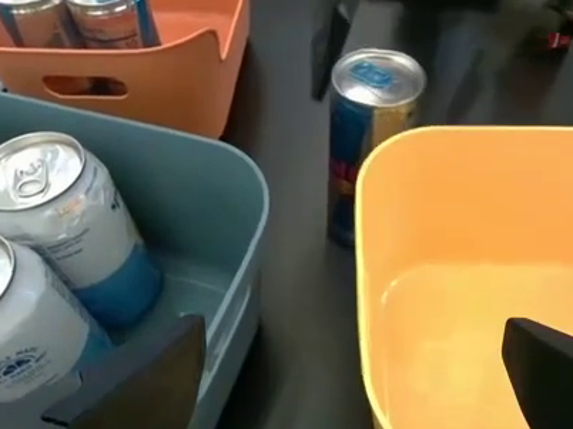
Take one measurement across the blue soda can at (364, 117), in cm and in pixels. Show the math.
True span ≈ 12.7 cm
Edges: (327, 221), (389, 50)
Apparent span = sqrt((389 - 327)^2 + (221 - 50)^2) = 182 px
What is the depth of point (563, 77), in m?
0.473
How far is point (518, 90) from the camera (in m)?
0.461
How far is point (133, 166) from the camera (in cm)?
27.7
